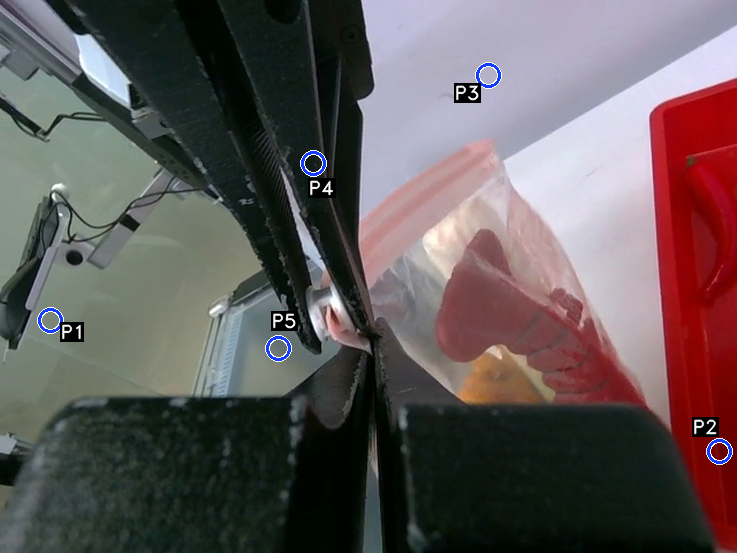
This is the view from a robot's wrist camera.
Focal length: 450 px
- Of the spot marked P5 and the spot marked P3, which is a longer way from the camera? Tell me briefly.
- It's the spot marked P5.
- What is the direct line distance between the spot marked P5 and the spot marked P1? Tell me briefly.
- ~92.9 centimeters
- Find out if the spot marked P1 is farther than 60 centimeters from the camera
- Yes.
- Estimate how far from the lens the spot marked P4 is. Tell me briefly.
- Roughly 10.4 centimeters.
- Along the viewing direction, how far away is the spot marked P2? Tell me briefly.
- Around 35.3 centimeters.
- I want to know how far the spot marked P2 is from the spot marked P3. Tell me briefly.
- ~56.5 centimeters
